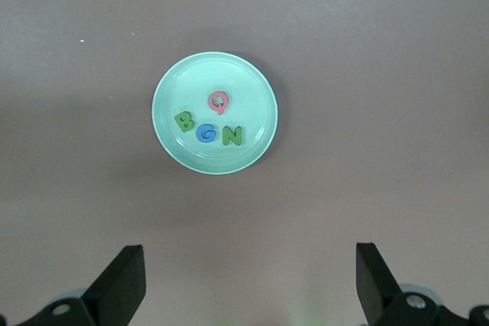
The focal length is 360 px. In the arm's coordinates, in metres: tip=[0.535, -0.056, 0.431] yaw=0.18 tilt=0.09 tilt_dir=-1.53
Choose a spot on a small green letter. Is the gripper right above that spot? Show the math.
Small green letter: at (229, 136)
Spot straight below the gripper: (267, 102)
Gap right in the image: about -0.063 m
Gap up in the image: about -0.057 m
Image right, in the arm's axes = (cos(yaw), sin(yaw)) = (cos(0.18), sin(0.18)) = (0.984, 0.179)
Image up, in the arm's axes = (-sin(yaw), cos(yaw)) = (-0.179, 0.984)
Move = gap right * image right + gap up * image up = -0.063 * (0.984, 0.179) + (-0.057) * (-0.179, 0.984) = (-0.052, -0.067) m
Goal = tip + move = (0.535, -0.056) + (-0.052, -0.067) = (0.483, -0.123) m
Distance to move = sqrt((-0.052)^2 + (-0.067)^2) = 0.085 m
Lined up (within 0.02 m)? 0.085 >= 0.02, so no
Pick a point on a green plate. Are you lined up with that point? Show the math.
Green plate: at (214, 108)
Spot straight below the gripper: (267, 102)
Gap right in the image: about -0.086 m
Gap up in the image: about -0.010 m
Image right, in the arm's axes = (cos(yaw), sin(yaw)) = (cos(0.18), sin(0.18)) = (0.984, 0.179)
Image up, in the arm's axes = (-sin(yaw), cos(yaw)) = (-0.179, 0.984)
Move = gap right * image right + gap up * image up = -0.086 * (0.984, 0.179) + (-0.010) * (-0.179, 0.984) = (-0.083, -0.025) m
Goal = tip + move = (0.535, -0.056) + (-0.083, -0.025) = (0.452, -0.081) m
Distance to move = sqrt((-0.083)^2 + (-0.025)^2) = 0.087 m
Lined up (within 0.02 m)? 0.087 >= 0.02, so no
